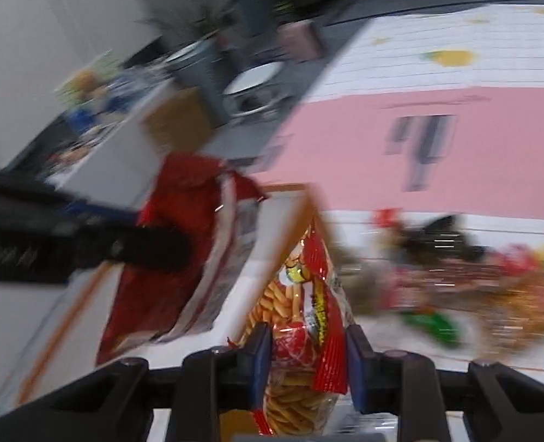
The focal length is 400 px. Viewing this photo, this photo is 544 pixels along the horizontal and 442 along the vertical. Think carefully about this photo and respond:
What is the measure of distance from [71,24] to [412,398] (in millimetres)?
2142

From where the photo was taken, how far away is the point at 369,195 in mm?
492

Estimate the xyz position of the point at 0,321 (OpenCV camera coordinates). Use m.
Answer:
(-1.014, 0.351, 1.238)

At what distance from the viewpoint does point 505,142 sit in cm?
45.7

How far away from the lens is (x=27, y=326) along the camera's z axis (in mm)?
1325

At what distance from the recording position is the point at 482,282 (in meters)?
0.299

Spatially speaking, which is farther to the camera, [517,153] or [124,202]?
[124,202]

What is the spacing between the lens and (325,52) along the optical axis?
213.5 cm

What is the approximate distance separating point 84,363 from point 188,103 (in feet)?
5.115

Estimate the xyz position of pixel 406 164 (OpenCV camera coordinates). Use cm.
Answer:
(17.3, -7.4, 50.6)

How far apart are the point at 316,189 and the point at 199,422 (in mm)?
493

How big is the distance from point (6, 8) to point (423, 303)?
199.2 centimetres

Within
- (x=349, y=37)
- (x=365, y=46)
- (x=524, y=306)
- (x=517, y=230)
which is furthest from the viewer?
(x=349, y=37)

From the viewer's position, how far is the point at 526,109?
1.593ft

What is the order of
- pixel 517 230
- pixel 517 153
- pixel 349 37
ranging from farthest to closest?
pixel 349 37
pixel 517 153
pixel 517 230

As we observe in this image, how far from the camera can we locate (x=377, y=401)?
0.291 feet

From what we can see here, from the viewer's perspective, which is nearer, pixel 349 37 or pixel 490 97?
pixel 490 97

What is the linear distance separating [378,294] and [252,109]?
1.609 m

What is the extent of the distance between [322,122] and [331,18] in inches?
96.28

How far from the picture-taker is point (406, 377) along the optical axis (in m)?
0.080

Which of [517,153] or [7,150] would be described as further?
[7,150]

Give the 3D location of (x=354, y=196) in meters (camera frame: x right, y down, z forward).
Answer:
(0.102, -0.031, 0.506)

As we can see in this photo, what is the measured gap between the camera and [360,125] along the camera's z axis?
0.625 m
